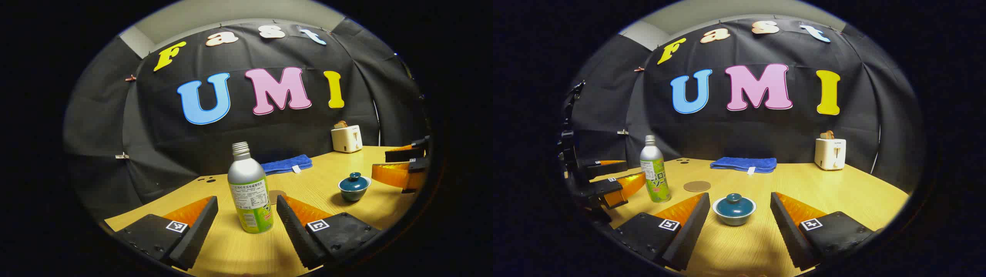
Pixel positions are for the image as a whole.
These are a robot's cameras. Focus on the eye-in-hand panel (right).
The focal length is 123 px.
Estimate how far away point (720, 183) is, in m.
0.44
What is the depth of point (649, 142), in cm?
22.7
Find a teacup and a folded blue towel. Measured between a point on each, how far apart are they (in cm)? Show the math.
Teacup: pixel (734, 211), depth ≈ 17.4 cm
Folded blue towel: pixel (743, 164), depth ≈ 66.3 cm
Gap across the image ≈ 2.9 cm
Depth gap = 66.3 − 17.4 = 48.9 cm
Distance = √(gap across the image² + depth gap²) = √(2.9² + 48.9²) = 49.0 cm
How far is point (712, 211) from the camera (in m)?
0.23
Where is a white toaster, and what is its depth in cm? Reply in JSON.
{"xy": [830, 153], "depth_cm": 45.8}
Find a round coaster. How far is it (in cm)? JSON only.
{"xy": [697, 186], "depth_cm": 38.8}
